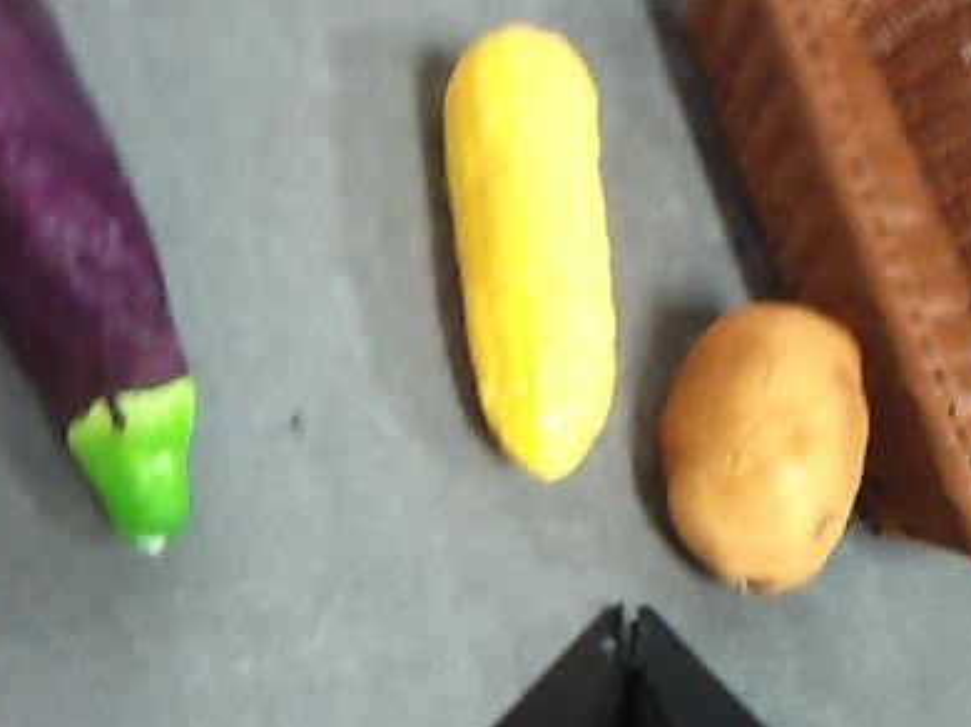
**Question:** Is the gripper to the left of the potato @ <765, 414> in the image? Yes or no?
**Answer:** Yes

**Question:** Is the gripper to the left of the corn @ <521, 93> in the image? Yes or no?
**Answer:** No

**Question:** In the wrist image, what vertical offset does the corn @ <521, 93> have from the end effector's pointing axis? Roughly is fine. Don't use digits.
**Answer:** Up: two inches

